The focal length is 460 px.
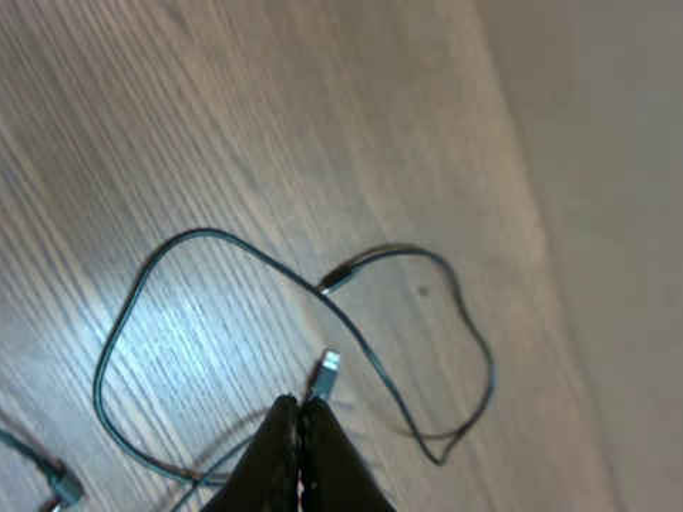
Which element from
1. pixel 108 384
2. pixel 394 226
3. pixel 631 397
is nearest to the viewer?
pixel 108 384

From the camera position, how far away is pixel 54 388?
0.260 m

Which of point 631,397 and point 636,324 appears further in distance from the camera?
point 631,397

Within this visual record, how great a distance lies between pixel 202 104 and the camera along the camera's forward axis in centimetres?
29.5

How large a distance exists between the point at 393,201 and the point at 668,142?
0.661 feet

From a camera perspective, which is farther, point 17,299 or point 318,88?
point 318,88

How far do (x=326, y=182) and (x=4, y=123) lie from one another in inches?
8.02

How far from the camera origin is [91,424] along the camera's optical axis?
0.889 ft

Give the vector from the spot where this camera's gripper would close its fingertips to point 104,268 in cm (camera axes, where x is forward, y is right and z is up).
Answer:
(17.5, -13.6, 2.7)

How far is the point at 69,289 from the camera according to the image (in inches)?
10.27

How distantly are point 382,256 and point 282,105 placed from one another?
0.449ft

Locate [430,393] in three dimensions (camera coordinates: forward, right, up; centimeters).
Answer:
(40.6, 7.6, -11.9)

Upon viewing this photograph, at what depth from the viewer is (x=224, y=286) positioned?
0.309 metres

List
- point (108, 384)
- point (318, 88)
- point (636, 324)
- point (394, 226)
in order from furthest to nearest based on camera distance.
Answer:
point (636, 324) → point (394, 226) → point (318, 88) → point (108, 384)

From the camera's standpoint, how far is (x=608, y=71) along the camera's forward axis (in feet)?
1.178

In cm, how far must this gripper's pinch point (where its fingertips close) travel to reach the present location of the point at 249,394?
24.3

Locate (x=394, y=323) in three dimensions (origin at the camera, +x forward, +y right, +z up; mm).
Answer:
(382, 43, -55)

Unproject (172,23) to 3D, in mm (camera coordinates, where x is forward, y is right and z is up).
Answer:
(283, -106, 147)

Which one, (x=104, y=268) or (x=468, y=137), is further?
(x=468, y=137)

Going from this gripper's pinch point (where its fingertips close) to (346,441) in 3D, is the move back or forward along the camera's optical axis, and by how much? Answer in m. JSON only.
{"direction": "back", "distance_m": 0.022}

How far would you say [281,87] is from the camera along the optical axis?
0.321 m

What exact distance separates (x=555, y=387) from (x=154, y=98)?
46.1 centimetres

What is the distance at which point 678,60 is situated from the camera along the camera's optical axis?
0.324 metres

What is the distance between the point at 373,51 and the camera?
359mm

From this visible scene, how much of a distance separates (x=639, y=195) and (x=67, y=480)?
0.456 m

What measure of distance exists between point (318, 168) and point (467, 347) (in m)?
0.214

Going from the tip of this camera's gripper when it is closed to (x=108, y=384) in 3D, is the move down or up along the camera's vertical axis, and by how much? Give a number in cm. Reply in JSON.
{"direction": "down", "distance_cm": 4.6}
